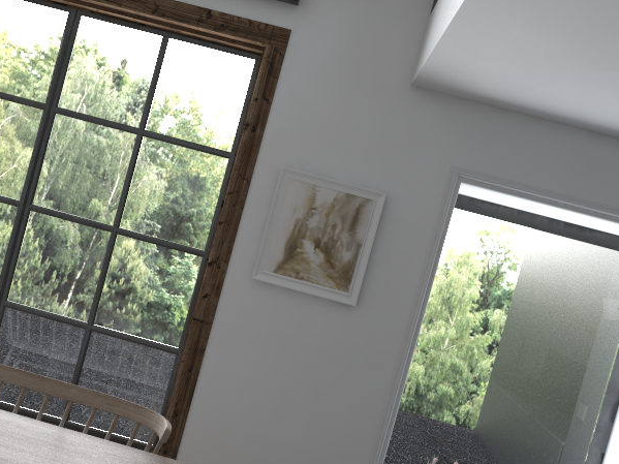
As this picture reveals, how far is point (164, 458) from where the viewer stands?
258 cm

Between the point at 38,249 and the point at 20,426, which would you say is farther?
the point at 38,249

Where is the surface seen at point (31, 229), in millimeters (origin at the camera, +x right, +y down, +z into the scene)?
(-1202, -9, 3880)

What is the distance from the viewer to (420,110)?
3719 mm

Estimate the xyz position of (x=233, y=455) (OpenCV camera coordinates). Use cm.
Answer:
(-31, 92, 373)

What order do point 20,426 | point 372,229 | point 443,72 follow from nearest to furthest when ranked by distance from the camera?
point 20,426
point 443,72
point 372,229

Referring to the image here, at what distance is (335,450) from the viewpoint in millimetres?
3722

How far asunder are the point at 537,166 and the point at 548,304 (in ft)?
2.84

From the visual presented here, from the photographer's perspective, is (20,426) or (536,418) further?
(536,418)

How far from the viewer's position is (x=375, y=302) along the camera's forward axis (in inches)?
146

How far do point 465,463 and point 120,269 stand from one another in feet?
6.07

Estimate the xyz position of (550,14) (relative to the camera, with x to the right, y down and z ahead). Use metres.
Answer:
(0.59, -0.53, 2.30)

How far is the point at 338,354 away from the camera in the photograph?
12.2 ft

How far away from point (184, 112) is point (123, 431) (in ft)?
4.58

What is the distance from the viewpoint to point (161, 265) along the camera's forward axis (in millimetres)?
3874

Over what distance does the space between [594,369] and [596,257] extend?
516 mm

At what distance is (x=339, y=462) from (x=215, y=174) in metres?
1.31

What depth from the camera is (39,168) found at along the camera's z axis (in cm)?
387

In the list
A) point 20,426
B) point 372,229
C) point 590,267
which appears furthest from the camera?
point 590,267

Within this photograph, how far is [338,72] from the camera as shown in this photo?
3722 mm

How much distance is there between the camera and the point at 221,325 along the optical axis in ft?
12.2

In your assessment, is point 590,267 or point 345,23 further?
point 590,267

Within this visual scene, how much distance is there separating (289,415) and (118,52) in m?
1.70
